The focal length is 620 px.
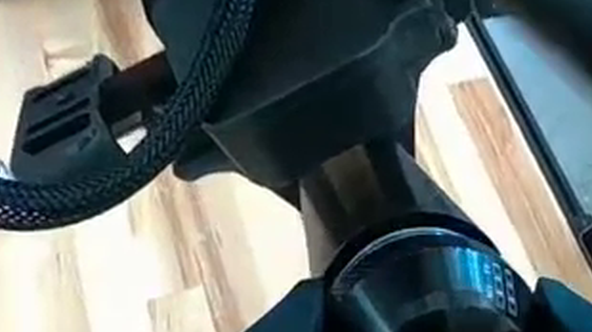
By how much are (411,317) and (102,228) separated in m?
0.457

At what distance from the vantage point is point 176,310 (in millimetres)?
481

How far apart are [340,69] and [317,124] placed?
14mm

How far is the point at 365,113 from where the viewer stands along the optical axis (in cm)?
14.1

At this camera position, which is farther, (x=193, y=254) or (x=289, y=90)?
(x=193, y=254)

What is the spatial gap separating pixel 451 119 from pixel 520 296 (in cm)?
49.8

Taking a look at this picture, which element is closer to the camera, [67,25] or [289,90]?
[289,90]

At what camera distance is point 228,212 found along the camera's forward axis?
52.1 cm

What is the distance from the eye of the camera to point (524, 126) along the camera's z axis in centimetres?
57.0

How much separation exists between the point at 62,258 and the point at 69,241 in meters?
0.015

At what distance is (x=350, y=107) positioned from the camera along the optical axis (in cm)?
13.9

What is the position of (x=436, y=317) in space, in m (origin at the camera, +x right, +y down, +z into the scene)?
(0.020, 0.022, 0.087)

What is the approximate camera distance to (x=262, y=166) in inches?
5.77

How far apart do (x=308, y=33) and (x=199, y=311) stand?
1.244 ft

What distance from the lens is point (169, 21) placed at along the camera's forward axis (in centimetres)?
15.0

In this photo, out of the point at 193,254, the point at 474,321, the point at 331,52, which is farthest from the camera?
the point at 193,254

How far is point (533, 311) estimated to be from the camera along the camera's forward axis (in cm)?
9.2

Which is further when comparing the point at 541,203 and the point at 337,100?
the point at 541,203

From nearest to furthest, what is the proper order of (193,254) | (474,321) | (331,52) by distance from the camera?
(474,321) → (331,52) → (193,254)

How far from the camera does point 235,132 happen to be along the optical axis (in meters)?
0.141

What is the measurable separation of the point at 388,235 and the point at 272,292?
398mm

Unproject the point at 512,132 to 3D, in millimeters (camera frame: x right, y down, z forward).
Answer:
(205, -32, 567)

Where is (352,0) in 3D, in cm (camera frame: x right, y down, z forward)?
(1.3, -3.6, 13.7)
